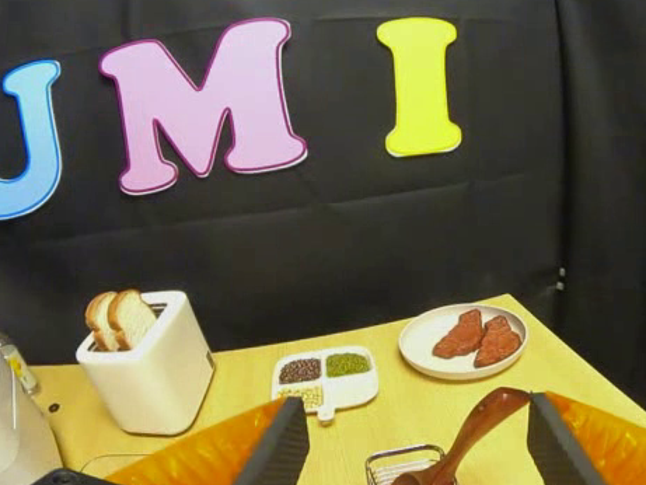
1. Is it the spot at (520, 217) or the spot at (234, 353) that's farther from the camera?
The spot at (520, 217).
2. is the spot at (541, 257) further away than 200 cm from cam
Nope.
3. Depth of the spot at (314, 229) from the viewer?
85.9 cm.
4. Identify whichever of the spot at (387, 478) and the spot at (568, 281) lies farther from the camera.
The spot at (568, 281).
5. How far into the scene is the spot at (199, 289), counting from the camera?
85.5 cm.
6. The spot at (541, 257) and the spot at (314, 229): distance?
55.3 cm.
